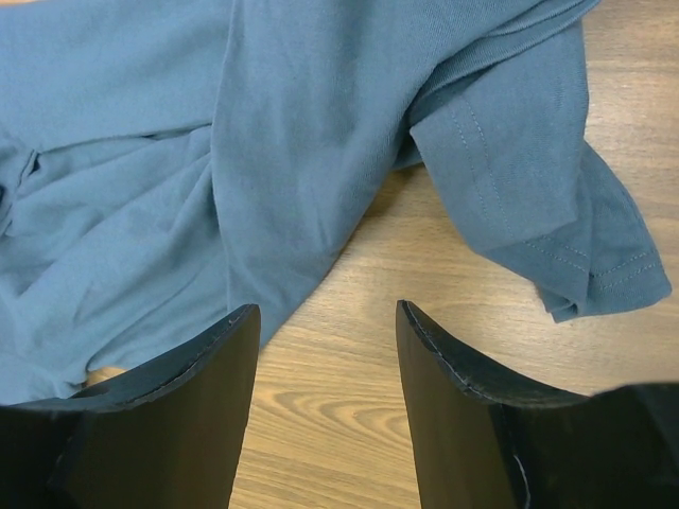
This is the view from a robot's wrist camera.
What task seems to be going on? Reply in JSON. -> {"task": "handling or folding a garment"}
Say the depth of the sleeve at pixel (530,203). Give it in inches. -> 6.6
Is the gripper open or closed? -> The gripper is open.
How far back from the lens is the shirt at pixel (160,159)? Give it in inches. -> 9.5
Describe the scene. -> A crumpled blue garment lies spread over a light wooden surface, with some of it running out of view. One narrow part with stitching near its end lies folded on the right. Two dark gripper fingers reach in from the bottom of the view.
